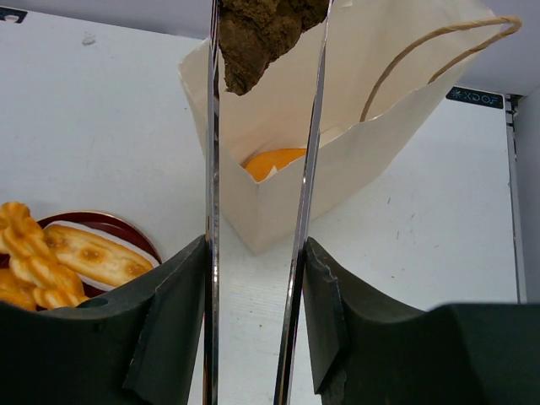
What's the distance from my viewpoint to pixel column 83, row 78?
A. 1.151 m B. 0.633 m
B. 0.633 m
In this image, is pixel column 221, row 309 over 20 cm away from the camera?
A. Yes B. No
A. Yes
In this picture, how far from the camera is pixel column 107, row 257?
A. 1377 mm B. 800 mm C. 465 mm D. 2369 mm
C. 465 mm
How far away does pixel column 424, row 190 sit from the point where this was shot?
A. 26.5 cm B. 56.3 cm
B. 56.3 cm
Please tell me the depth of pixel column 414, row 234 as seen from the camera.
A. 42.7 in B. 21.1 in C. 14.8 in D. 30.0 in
B. 21.1 in
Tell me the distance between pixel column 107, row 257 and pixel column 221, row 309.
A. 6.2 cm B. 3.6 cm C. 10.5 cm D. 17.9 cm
D. 17.9 cm
